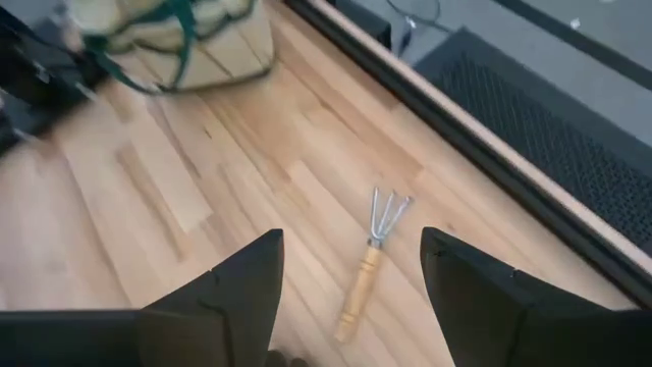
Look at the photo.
Q: I'm teleoperating. How do I nudge the gripper in its own frame to get to the wooden-handled hand rake located at (369, 258)?
A: 3.3 cm right / 12.0 cm down / 17.2 cm forward
